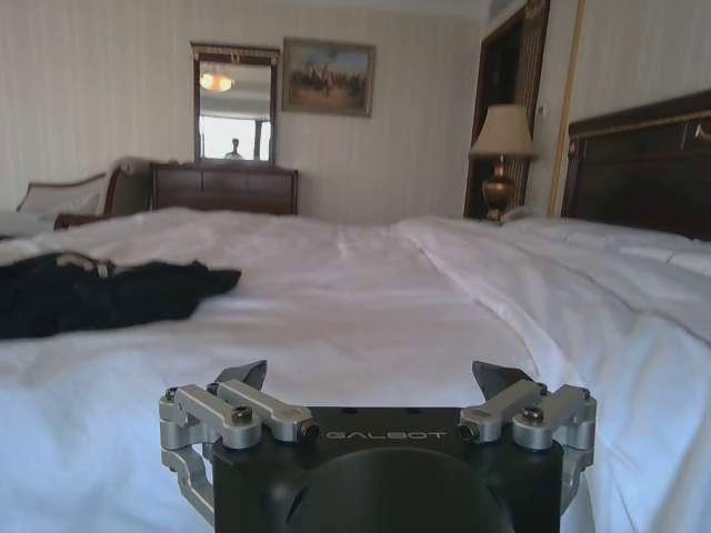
How far away from the viewer does the spot at (224,295) sit (m)? Answer in JSON.
=> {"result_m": 0.71}
Tell me the distance from the viewpoint to the spot at (653,34). [m] Answer in JSON.
=> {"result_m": 1.80}
Distance of the spot at (208,50) from the lens (m)? Answer in JSON.
=> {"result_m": 3.54}
what is distance between the spot at (449,144) and the spot at (56,72)
[m] Answer in JSON.
=> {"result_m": 3.36}
Depth to the spot at (577,63), please. [m] Answer in JSON.
=> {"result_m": 2.33}
The spot at (56,72) is how far from the camera (m)? Answer in JSON.
=> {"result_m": 3.53}
